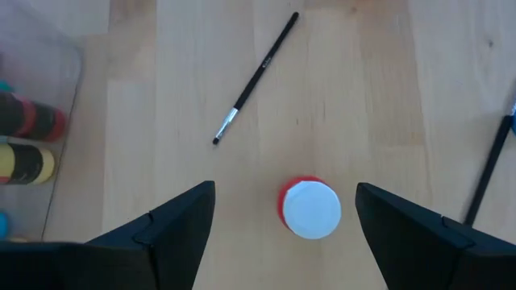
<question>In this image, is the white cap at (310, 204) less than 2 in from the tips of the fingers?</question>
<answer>yes</answer>
